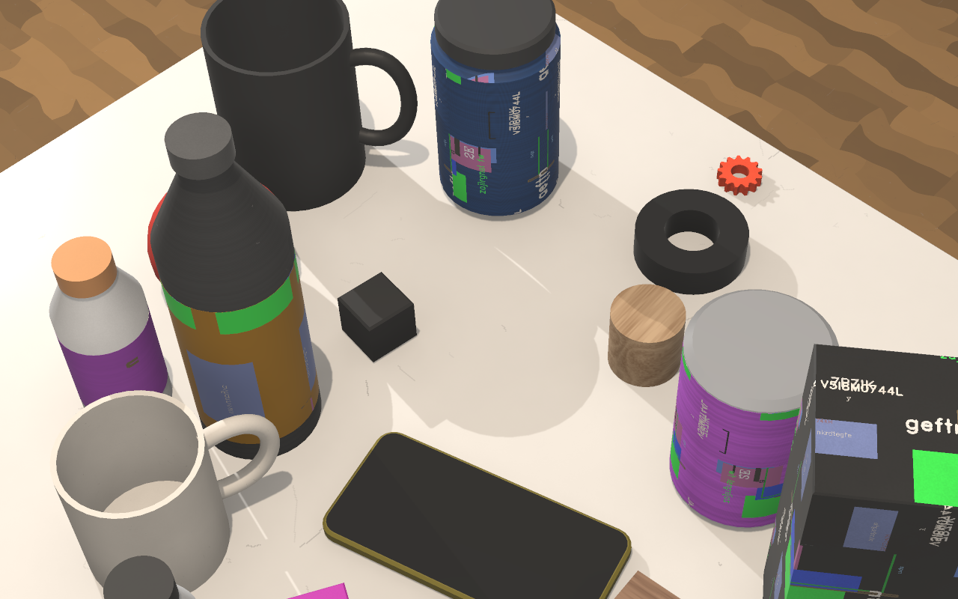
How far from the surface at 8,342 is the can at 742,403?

about 42.8 cm

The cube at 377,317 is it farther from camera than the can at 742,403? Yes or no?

yes

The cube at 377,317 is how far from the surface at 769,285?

about 23.0 cm

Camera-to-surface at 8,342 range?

about 90.1 cm

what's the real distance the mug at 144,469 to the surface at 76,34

about 149.2 cm

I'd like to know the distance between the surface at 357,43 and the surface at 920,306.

about 40.9 cm

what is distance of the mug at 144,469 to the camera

about 82.3 cm

